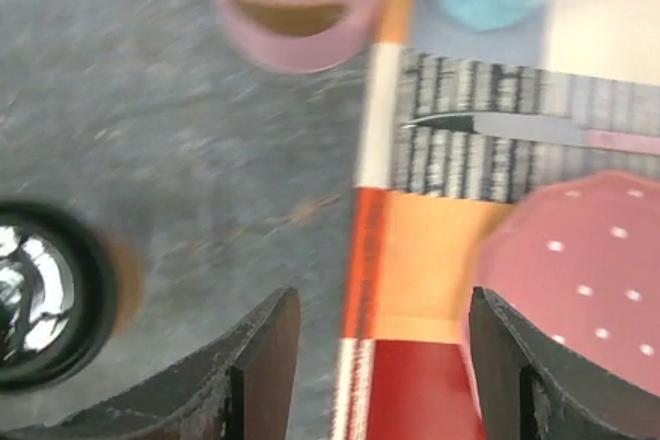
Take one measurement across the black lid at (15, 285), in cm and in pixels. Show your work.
Real size ≈ 8.3 cm
Edge pixels: (15, 201), (15, 389)
Size in pixels = 389 − 201 = 188 px
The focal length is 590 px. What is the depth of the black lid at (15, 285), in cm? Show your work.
Depth = focal length × real size ÷ size in pixels = 590 × 8.3 ÷ 188 = 26.0 cm
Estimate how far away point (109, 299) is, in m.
0.270
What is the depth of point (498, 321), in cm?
11.5
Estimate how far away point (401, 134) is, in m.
0.376
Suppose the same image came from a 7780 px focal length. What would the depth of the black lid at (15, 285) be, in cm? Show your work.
Depth = focal length × real size ÷ size in pixels = 7780 × 8.3 ÷ 188 = 343.5 cm
